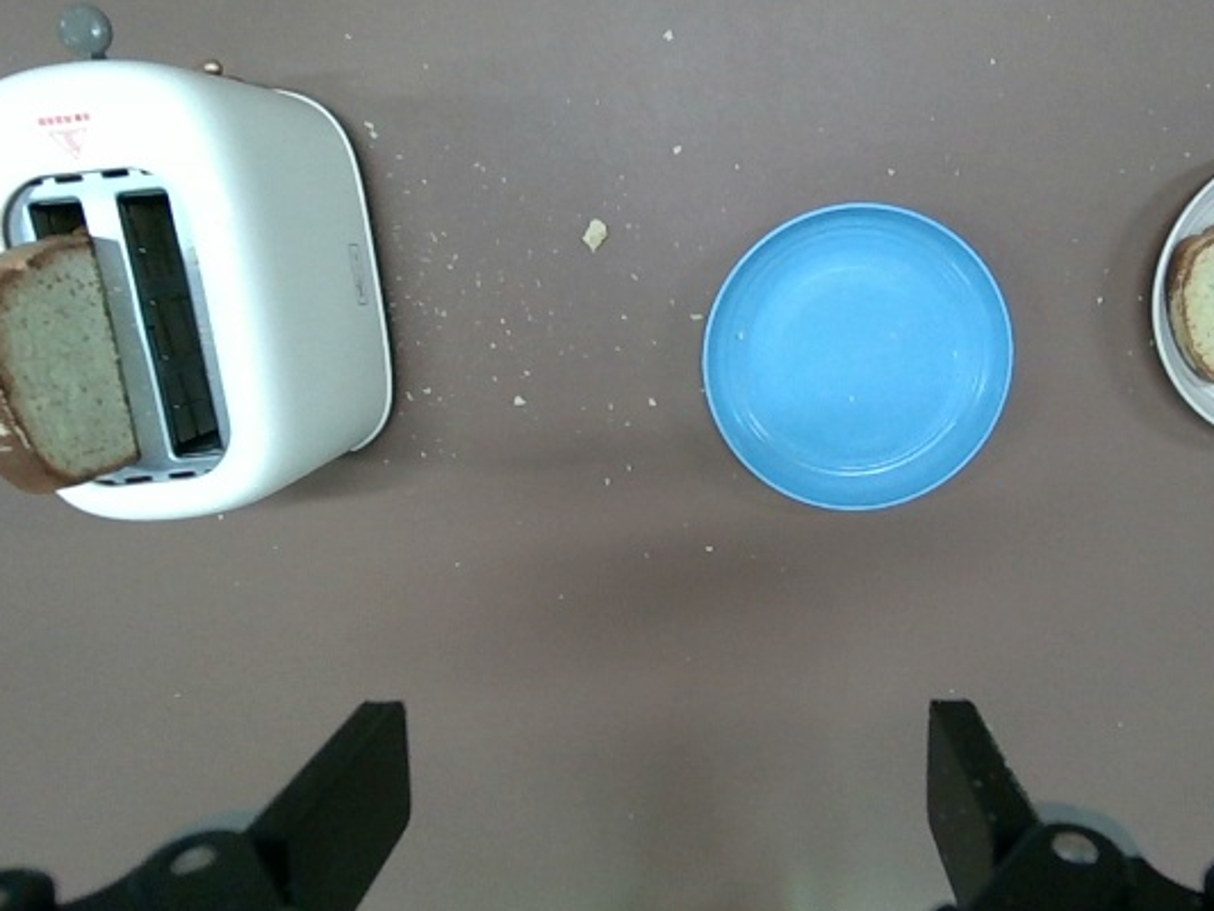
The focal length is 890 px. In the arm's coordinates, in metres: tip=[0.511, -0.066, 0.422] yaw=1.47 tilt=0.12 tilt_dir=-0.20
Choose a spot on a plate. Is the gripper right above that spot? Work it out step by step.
Plate: at (859, 335)
Where the gripper would land: (719, 348)
Offset right in the image ≈ 0.092 m
Offset up in the image ≈ 0.004 m
Image right, in the arm's axes = (cos(yaw), sin(yaw)) = (cos(1.47), sin(1.47)) = (0.101, 0.995)
Image up, in the arm's axes = (-sin(yaw), cos(yaw)) = (-0.995, 0.101)
Move = offset right · image right + offset up · image up = 0.092 · (0.101, 0.995) + 0.004 · (-0.995, 0.101) = (0.005, 0.092) m
Target = tip + move = (0.511, -0.066) + (0.005, 0.092) = (0.516, 0.026) m
Length of the move = √(0.005² + 0.092²) = 0.092 m
Lined up (within 0.02 m)? 0.092 ≥ 0.02, so no
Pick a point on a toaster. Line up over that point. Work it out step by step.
Toaster: at (215, 194)
Where the gripper would land: (719, 348)
Offset right in the image ≈ -0.230 m
Offset up in the image ≈ 0.102 m
Image right, in the arm's axes = (cos(yaw), sin(yaw)) = (cos(1.47), sin(1.47)) = (0.101, 0.995)
Image up, in the arm's axes = (-sin(yaw), cos(yaw)) = (-0.995, 0.101)
Move = offset right · image right + offset up · image up = -0.230 · (0.101, 0.995) + 0.102 · (-0.995, 0.101) = (-0.125, -0.219) m
Target = tip + move = (0.511, -0.066) + (-0.125, -0.219) = (0.386, -0.285) m
Length of the move = √((-0.125)² + (-0.219)²) = 0.252 m
Lined up before moving (within 0.02 m)? 0.252 ≥ 0.02, so no
